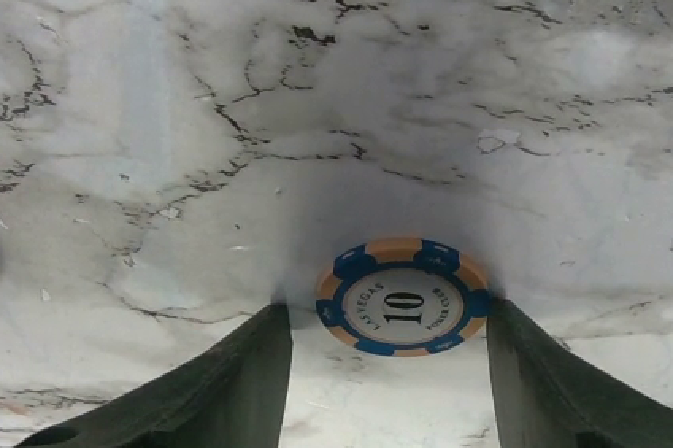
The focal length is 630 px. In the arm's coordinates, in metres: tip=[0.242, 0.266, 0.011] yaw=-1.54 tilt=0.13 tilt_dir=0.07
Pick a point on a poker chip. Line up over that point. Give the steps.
Poker chip: pixel (394, 296)
Going straight down, the gripper lands at: (388, 314)
Gap right in the image ~ 0.002 m
Gap up in the image ~ 0.007 m
Image right, in the arm's axes = (cos(yaw), sin(yaw)) = (cos(-1.54), sin(-1.54)) = (0.031, -1.000)
Image up, in the arm's axes = (-sin(yaw), cos(yaw)) = (1.000, 0.031)
Move = gap right * image right + gap up * image up = 0.002 * (0.031, -1.000) + 0.007 * (1.000, 0.031) = (0.007, -0.002) m
Goal = tip + move = (0.242, 0.266) + (0.007, -0.002) = (0.249, 0.264) m
Distance to move = sqrt(0.007**2 + (-0.002)**2) = 0.007 m
Lined up already (within 0.02 m)? 0.007 < 0.02, so yes
